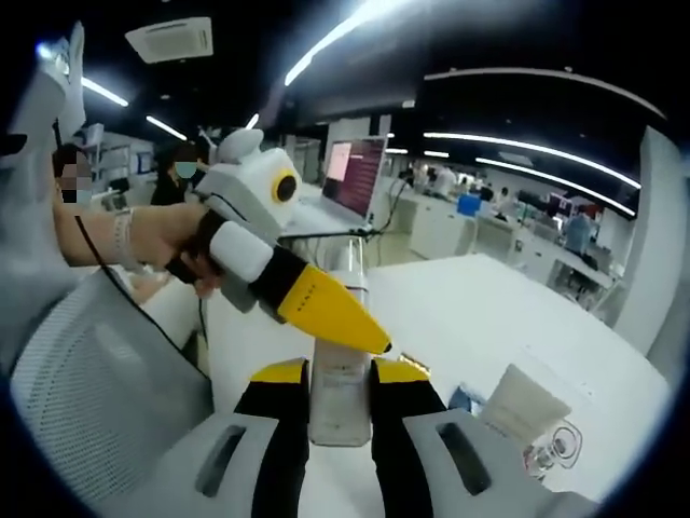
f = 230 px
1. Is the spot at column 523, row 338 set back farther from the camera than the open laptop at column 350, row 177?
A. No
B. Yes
A. No
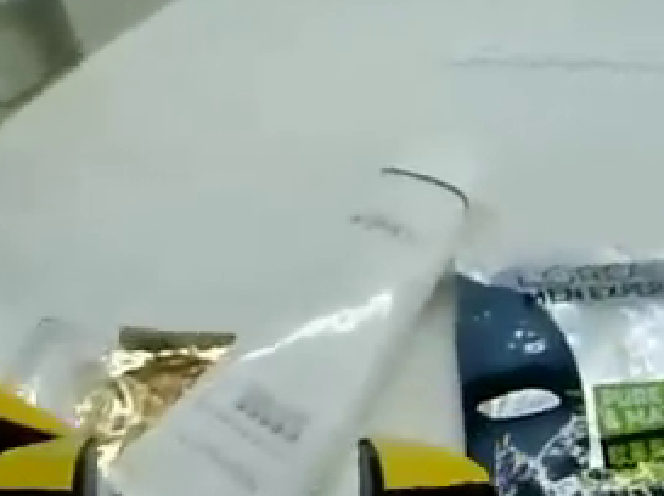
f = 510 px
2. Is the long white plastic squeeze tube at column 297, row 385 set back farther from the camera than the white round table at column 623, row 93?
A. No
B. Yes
A. No
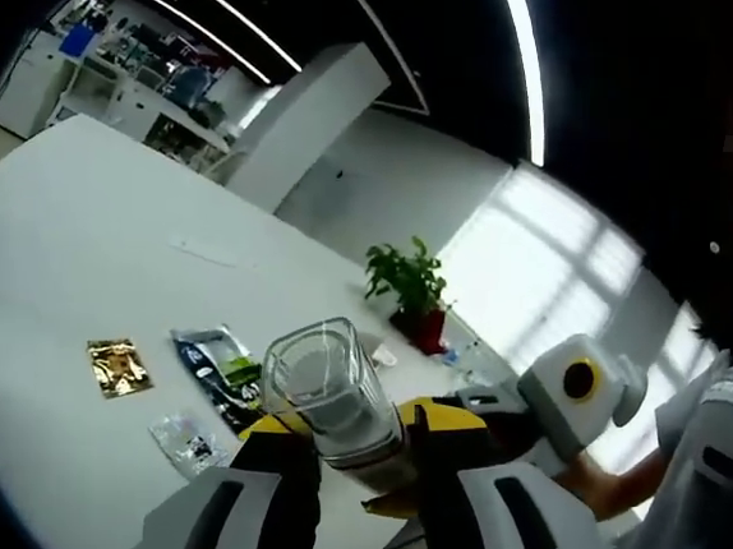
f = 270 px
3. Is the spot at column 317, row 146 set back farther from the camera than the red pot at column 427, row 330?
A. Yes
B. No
A. Yes
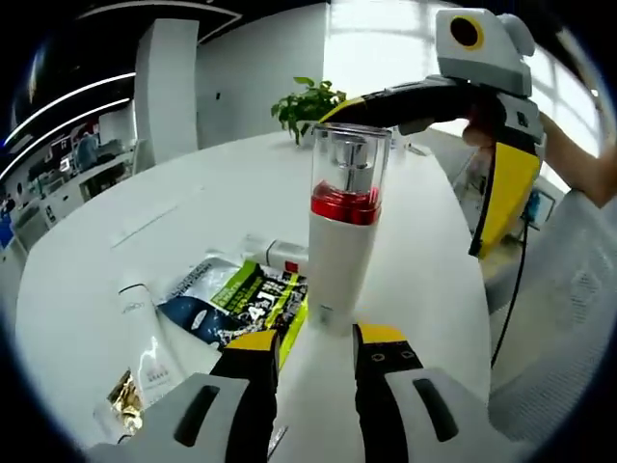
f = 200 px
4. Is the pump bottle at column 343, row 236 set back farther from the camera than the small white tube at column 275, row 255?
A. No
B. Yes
A. No
